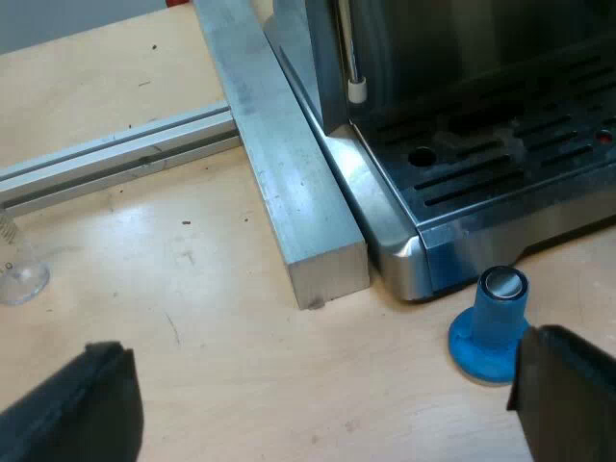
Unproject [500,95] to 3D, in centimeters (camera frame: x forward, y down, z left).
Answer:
(41.8, -10.7, -13.1)

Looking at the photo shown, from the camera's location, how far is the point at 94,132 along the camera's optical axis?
550 mm

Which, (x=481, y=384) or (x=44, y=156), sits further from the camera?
(x=44, y=156)

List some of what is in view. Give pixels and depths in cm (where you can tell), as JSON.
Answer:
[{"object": "thick aluminium bar", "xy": [289, 173], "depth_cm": 40.3}, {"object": "blue tamper", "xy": [493, 322], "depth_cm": 31.1}, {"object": "espresso machine", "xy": [385, 221], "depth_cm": 36.0}, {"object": "clear measuring glass", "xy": [19, 277]}, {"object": "slotted drip tray", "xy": [500, 164], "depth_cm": 37.4}, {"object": "thin aluminium rail", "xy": [115, 154], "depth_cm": 48.1}]

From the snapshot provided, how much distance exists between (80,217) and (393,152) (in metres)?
0.263

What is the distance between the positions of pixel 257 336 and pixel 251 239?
8.6cm

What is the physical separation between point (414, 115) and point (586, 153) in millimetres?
116

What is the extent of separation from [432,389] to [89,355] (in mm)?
268

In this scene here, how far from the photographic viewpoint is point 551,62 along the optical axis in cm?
43.4

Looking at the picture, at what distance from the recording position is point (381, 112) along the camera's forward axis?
0.425m

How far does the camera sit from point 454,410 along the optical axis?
0.334 metres

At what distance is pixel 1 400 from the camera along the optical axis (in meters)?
0.380

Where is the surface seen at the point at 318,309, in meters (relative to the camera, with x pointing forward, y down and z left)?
(0.391, 0.043, -0.001)

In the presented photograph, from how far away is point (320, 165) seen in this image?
40.5 centimetres

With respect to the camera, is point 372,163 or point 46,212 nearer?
point 372,163

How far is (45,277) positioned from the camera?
44.1 centimetres

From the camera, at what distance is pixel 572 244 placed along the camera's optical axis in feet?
1.295

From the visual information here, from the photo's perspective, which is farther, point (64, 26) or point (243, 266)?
point (64, 26)
